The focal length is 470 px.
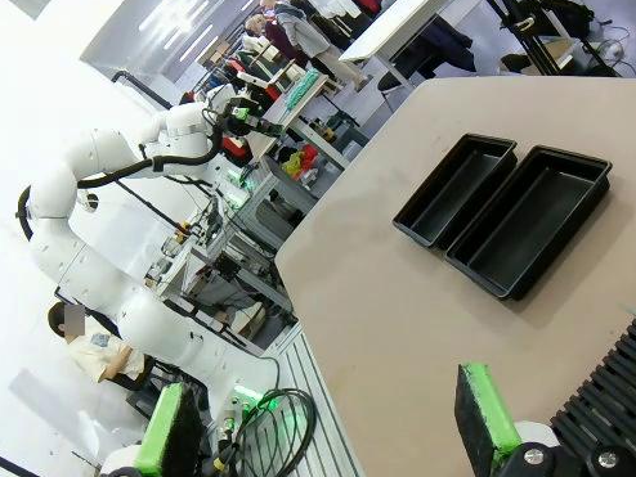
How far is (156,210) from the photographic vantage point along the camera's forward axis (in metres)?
2.83

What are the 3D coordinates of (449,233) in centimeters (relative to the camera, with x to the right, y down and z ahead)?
(17.6, -0.8, 60.9)

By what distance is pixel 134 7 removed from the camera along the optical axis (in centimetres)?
378.7

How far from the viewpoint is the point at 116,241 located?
2.66 m

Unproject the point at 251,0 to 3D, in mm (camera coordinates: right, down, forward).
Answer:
(-1094, -3784, 6740)

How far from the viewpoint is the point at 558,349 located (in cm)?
37.8

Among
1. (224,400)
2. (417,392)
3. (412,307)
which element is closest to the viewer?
(417,392)

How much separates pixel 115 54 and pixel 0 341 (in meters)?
3.04

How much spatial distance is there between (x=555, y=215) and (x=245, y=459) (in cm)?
81.8

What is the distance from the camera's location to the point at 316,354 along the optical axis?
71.5cm

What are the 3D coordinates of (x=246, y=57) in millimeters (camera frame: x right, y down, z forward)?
(-633, -1577, 3834)

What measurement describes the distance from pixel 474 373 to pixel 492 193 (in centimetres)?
52.6

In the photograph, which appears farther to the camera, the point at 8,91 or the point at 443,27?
the point at 8,91

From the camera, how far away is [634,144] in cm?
43.7

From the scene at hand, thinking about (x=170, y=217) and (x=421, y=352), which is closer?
(x=421, y=352)

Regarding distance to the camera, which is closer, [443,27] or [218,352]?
[218,352]

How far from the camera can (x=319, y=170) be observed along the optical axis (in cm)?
425.7

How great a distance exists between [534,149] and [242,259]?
265.1 cm

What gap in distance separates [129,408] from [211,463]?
275.1cm

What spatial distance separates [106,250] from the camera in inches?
102.55

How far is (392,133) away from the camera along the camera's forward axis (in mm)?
1051

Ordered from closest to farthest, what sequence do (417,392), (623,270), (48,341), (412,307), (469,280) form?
1. (623,270)
2. (417,392)
3. (469,280)
4. (412,307)
5. (48,341)

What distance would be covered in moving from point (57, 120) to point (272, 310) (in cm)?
251.4
